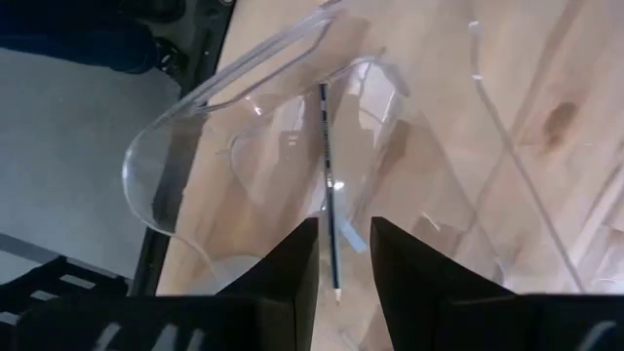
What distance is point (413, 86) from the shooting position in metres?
0.232

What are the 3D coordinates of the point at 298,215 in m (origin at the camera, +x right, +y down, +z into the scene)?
(-0.015, 0.033, 0.257)

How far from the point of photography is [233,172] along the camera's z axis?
0.252m

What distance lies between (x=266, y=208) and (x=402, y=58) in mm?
153

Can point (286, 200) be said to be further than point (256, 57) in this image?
Yes

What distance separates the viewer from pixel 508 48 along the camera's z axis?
0.732ft

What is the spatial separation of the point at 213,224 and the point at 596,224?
1.001ft

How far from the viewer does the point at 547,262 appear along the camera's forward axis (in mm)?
254

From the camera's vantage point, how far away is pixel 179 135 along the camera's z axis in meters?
0.249

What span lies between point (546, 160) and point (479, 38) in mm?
105

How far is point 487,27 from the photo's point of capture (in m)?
0.221

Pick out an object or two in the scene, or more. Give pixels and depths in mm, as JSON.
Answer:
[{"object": "dark blue pencil", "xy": [329, 185], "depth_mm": 250}]

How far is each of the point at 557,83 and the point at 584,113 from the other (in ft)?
0.102

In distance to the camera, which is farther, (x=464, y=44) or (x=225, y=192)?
(x=225, y=192)

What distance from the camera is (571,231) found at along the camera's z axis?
0.248 m

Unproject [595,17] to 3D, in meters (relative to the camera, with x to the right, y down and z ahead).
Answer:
(0.191, -0.109, 0.216)

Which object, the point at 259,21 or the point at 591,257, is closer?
the point at 259,21

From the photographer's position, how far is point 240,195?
256 millimetres
